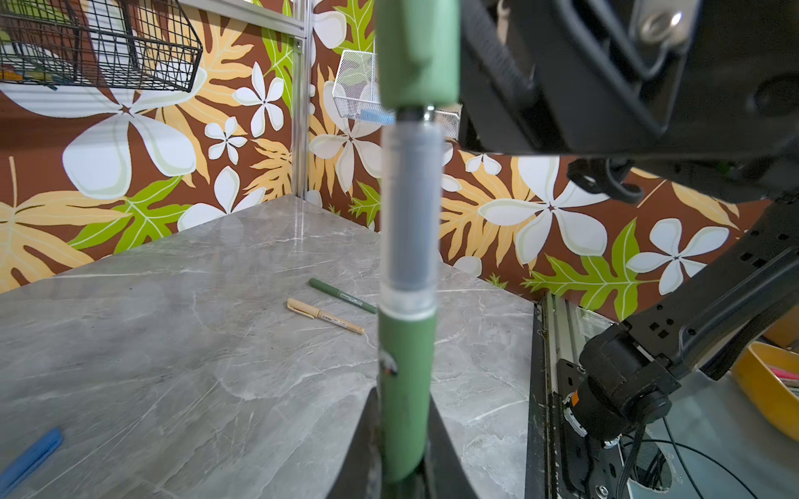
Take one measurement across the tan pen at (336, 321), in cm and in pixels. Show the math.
Physical size ≈ 13.7 cm
Edge pixels: (287, 302), (364, 332)
Apparent size = √((364 - 287)² + (332 - 302)²) = 83 px
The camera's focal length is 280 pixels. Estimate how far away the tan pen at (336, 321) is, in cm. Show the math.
Distance = focal length · physical size / apparent size = 280 · 13.7 / 83 = 46.2 cm
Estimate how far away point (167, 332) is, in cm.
38.6
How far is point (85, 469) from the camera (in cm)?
25.8
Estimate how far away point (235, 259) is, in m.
0.537
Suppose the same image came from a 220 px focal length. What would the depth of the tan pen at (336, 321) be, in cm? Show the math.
Distance = focal length · physical size / apparent size = 220 · 13.7 / 83 = 36.3 cm
